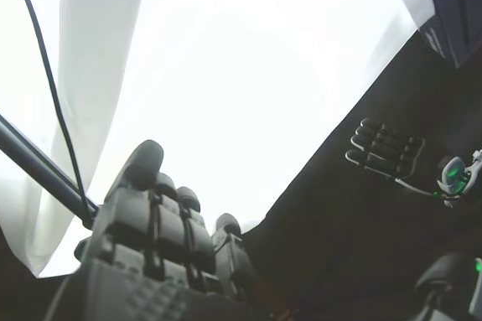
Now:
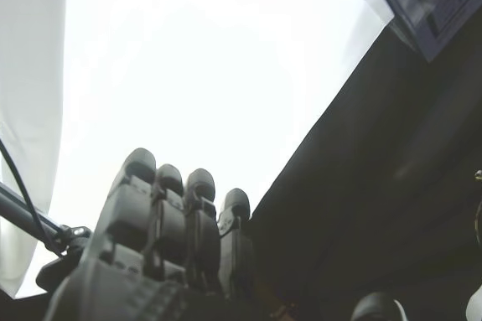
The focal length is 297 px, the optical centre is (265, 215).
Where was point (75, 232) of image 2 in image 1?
hidden
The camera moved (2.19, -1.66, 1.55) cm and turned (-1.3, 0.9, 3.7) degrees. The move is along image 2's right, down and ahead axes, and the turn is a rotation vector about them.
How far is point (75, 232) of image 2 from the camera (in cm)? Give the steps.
Same point in image 1: hidden, so can't triangulate
Estimated depth ≈ 26.8 cm
